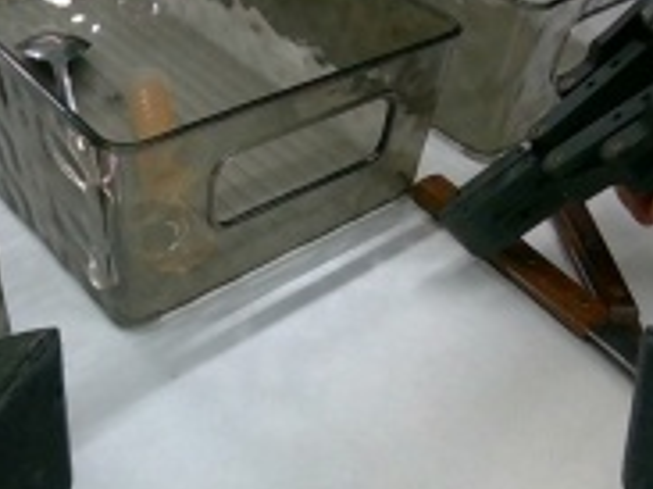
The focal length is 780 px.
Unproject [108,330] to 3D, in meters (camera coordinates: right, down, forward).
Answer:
(-0.076, 0.030, 0.264)

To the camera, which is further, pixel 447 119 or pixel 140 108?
pixel 447 119

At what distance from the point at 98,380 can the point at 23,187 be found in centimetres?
8.3

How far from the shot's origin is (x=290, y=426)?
9.60 inches

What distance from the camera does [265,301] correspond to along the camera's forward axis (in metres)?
0.28

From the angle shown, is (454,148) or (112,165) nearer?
(112,165)

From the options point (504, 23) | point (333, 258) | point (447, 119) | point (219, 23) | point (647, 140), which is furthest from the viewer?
point (219, 23)

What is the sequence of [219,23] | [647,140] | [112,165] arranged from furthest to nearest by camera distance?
1. [219,23]
2. [647,140]
3. [112,165]

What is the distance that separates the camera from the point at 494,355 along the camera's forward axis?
0.916 feet

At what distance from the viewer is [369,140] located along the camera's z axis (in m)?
0.34

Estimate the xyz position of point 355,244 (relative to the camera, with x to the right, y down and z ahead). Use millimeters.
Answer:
(11, 1, 316)

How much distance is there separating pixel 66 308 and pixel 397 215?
0.466ft

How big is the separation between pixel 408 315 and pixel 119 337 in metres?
0.10

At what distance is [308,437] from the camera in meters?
0.24

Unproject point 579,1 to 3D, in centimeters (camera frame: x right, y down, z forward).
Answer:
(10.5, -10.1, 34.1)

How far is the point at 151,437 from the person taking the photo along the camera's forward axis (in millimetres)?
233

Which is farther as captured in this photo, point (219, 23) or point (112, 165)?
point (219, 23)

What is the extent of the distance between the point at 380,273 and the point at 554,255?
77mm

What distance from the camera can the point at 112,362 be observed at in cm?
25.3

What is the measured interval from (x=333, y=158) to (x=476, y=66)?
7.4 cm

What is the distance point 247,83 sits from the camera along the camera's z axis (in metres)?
0.40

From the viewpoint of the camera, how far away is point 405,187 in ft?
1.10
